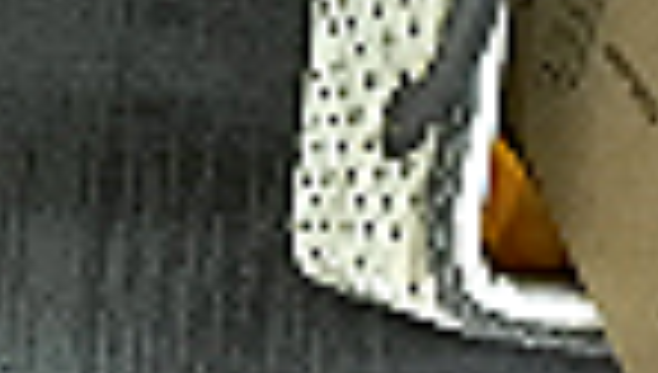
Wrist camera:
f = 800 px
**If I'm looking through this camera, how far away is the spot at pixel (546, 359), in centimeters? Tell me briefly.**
The distance from the camera to the spot at pixel (546, 359) is 48.6 cm.

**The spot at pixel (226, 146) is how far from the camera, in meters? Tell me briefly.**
The z-distance from the camera to the spot at pixel (226, 146) is 0.425 m.

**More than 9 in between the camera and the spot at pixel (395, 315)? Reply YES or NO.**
YES

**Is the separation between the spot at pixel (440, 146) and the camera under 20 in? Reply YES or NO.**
YES

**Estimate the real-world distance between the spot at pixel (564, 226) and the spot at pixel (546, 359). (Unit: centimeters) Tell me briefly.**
The spot at pixel (564, 226) and the spot at pixel (546, 359) are 20.5 cm apart.

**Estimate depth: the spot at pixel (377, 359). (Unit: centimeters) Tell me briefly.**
From where the picture was taken, the spot at pixel (377, 359) is about 45.0 cm away.

